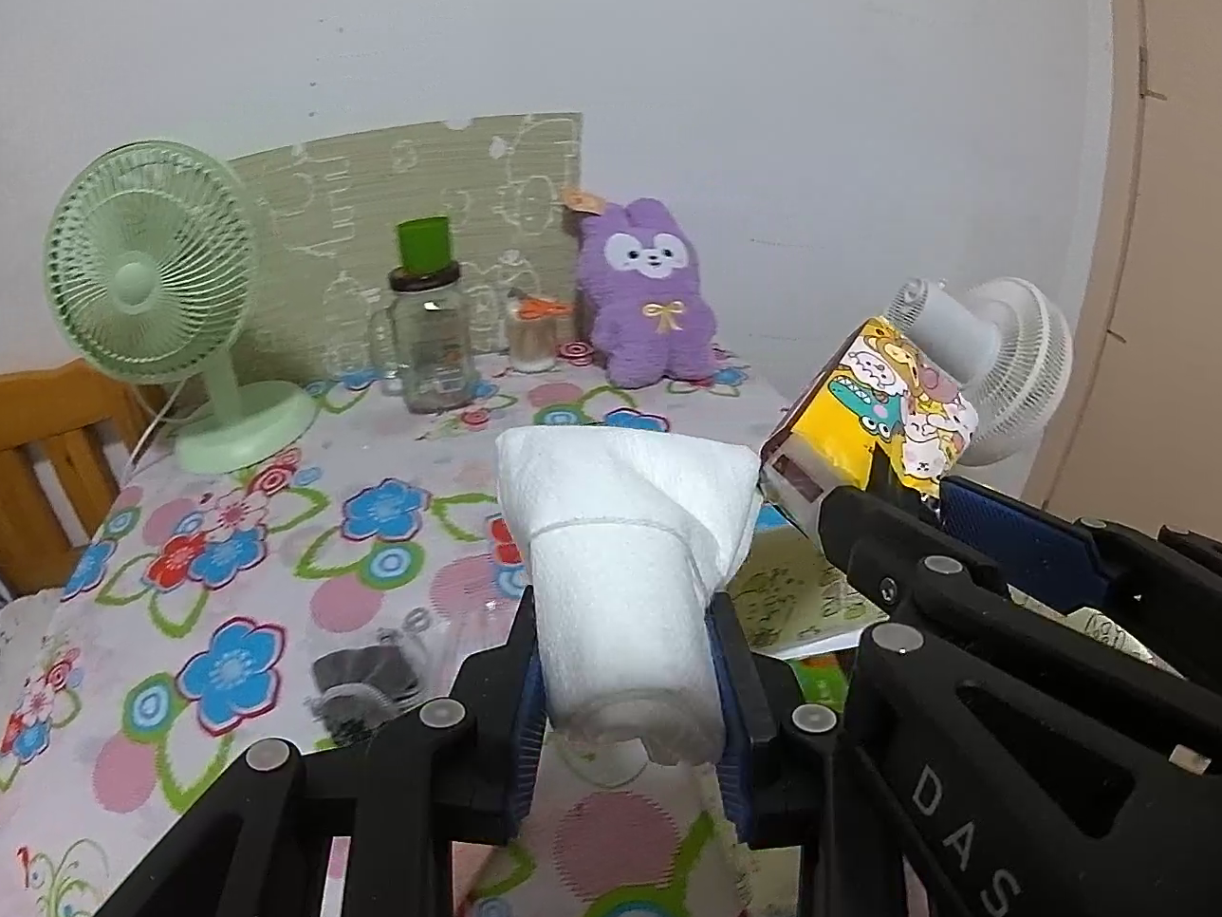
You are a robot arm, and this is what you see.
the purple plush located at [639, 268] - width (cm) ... 11.8
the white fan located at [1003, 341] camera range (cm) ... 66.5
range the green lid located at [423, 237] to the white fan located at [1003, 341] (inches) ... 28.5
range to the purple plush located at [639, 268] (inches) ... 23.1
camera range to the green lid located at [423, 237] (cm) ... 48.5
